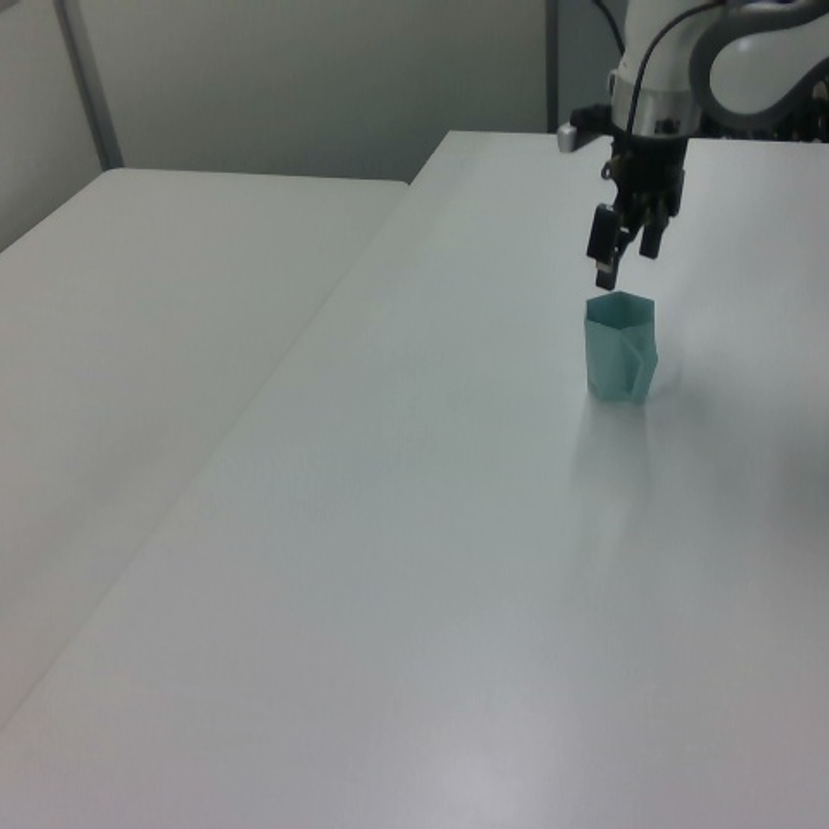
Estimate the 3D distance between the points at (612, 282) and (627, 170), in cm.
12.5
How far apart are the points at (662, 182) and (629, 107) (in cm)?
8.7
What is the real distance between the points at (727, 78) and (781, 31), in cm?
5.4
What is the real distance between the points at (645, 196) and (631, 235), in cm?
4.4
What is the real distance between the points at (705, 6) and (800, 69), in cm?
13.3
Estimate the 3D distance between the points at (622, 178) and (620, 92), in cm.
8.9
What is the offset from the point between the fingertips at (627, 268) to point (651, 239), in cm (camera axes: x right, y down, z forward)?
3.0, -3.5, 1.3
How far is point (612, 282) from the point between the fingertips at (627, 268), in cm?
5.1
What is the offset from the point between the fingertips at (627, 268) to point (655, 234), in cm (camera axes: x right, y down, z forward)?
3.3, -4.0, 0.6
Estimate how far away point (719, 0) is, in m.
0.966
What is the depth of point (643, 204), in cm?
110.6
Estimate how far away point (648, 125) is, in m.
1.033
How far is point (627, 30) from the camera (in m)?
1.008
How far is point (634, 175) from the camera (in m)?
1.075
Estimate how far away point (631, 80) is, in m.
1.022
